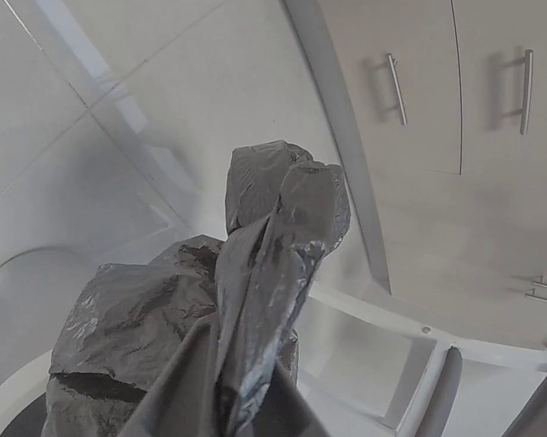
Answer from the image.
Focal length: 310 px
Say the depth of pixel column 479, row 145. (in mm) No need to be exact.
Answer: approx. 535 mm
When you look at this picture and think about how far things are from the camera, which would you say is nearer, pixel column 17, row 9 or pixel column 153, row 48?
Answer: pixel column 17, row 9
Between pixel column 218, row 19 and pixel column 366, row 173, how much farther out is the latter? (in mm) No need to be exact.
Answer: approx. 414 mm
Would you say pixel column 464, row 72 sits under 300 mm away from the camera? True or false?
Answer: false
Distance of pixel column 338, row 47 from the lens? (in mm) No need to be exact.
Answer: approx. 522 mm
